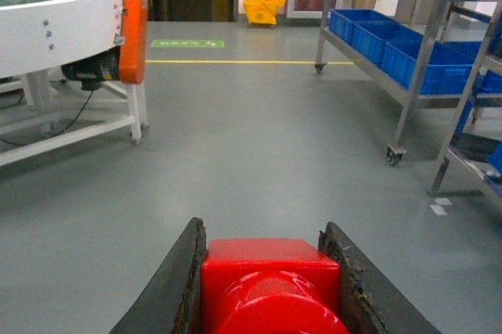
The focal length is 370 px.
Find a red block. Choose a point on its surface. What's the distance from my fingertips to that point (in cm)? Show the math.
Where the fingertips would meet: pixel (257, 237), depth ~ 10.1 cm
Red block: pixel (270, 292), depth ~ 7.0 cm
Forward = object depth - fingertip depth = 7.0 - 10.1 = -3.1 cm
Right of the fingertips ~ 0.0 cm
Down from the fingertips ~ 0.3 cm
Total distance = sqrt(forward**2 + right**2 + down**2) = sqrt((-3.1)**2 + 0.0**2 + 0.3**2) = 3.1 cm
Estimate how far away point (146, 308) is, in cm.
6.8
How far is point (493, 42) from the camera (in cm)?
141.2
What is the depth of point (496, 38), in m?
1.407
